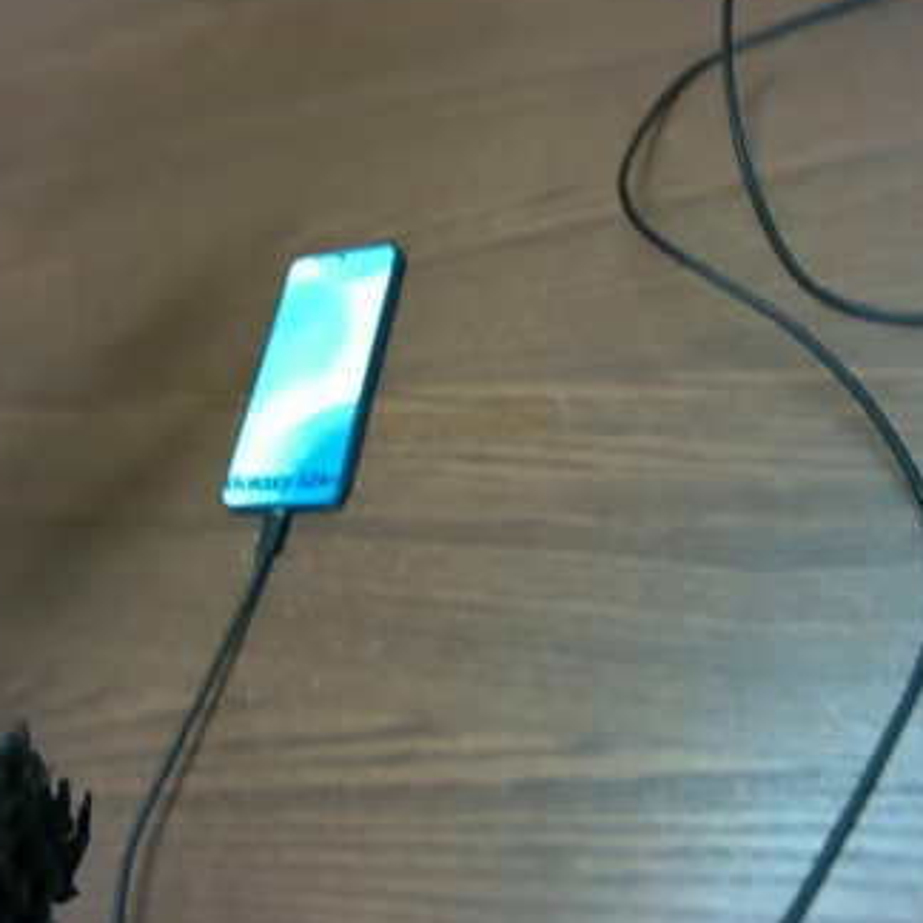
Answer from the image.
Tell me the distance from the camera to the phone seen at x=329, y=337. 19.7 inches
Sideways distance, fingertips to the phone seen at x=329, y=337? Left by 4.6 inches
